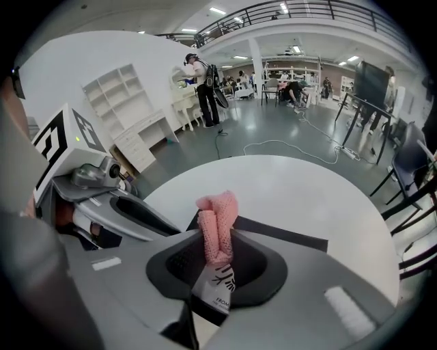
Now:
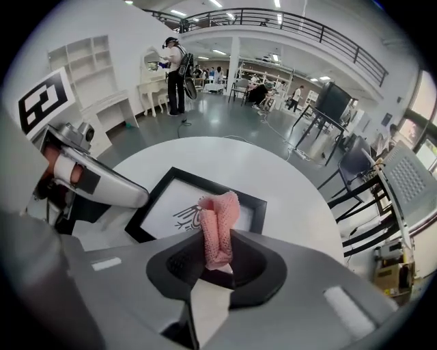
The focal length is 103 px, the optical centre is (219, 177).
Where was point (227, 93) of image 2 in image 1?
[259, 97]
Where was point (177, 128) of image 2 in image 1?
[215, 139]
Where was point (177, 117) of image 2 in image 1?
[214, 128]
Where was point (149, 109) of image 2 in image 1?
[187, 124]
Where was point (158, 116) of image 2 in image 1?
[196, 130]
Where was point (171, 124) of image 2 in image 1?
[208, 136]
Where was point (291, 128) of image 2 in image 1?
[334, 123]
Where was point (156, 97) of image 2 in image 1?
[191, 112]
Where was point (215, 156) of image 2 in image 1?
[259, 183]
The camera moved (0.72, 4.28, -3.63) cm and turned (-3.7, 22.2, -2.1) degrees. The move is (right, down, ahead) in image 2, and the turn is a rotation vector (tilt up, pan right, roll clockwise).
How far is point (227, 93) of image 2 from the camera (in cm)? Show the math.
Same point in image 1: (259, 97)
Lens distortion: too large to triangulate
Depth by eye ≈ 338.7 cm
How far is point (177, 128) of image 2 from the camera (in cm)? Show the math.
Same point in image 1: (215, 139)
Lens distortion: too large to triangulate
Depth by eye ≈ 159.1 cm
